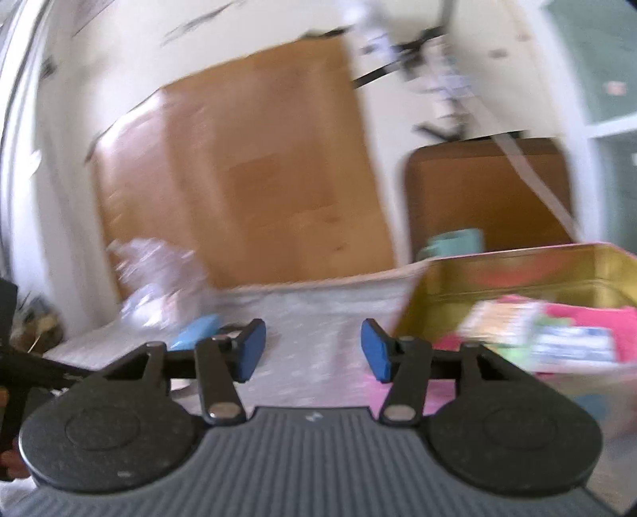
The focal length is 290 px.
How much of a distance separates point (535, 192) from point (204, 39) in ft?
2.541

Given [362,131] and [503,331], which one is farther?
[362,131]

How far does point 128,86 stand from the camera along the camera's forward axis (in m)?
0.586

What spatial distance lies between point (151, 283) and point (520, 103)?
86.2cm

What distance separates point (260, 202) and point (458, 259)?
0.373 metres

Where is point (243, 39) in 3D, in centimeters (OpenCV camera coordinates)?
(-14.5, -46.3, 50.4)

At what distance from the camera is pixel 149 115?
0.566m

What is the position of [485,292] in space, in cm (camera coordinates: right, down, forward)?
(26.5, 6.0, 38.6)

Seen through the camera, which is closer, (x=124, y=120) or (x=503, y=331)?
(x=503, y=331)

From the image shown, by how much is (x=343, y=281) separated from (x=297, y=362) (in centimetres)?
23.3

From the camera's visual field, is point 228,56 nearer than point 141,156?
Yes

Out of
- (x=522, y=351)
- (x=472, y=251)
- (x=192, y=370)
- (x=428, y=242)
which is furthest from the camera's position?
(x=428, y=242)

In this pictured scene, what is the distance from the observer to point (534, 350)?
18.6 centimetres

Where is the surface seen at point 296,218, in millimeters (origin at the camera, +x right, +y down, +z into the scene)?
(-26, -64, 555)

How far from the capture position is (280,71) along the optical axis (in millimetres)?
491

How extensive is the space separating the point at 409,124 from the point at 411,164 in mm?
80

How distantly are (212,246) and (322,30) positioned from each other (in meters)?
0.516

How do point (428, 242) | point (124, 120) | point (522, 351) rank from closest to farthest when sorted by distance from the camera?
point (522, 351) < point (428, 242) < point (124, 120)

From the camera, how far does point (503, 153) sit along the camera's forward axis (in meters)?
0.420

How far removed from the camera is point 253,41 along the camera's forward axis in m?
0.501

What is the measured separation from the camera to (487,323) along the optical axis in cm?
26.1

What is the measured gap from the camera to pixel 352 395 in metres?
0.255

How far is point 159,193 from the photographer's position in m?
0.609
